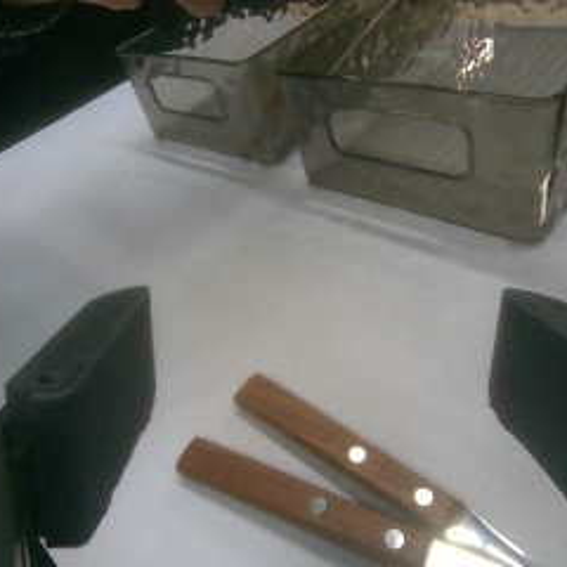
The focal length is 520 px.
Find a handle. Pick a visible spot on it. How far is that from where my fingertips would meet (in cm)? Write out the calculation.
Where the fingertips would meet: pixel (316, 313), depth ≈ 11.2 cm
Handle: pixel (372, 535), depth ≈ 16.0 cm
Forward = object depth − fingertip depth = 16.0 − 11.2 = 4.8 cm
Right of the fingertips ≈ 2.1 cm
Down from the fingertips ≈ 7.2 cm
Distance = √(forward² + right² + down²) = √(4.8² + 2.1² + 7.2²) = 8.9 cm
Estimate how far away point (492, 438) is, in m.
0.187
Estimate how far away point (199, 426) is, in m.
0.222
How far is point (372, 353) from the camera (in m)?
0.228
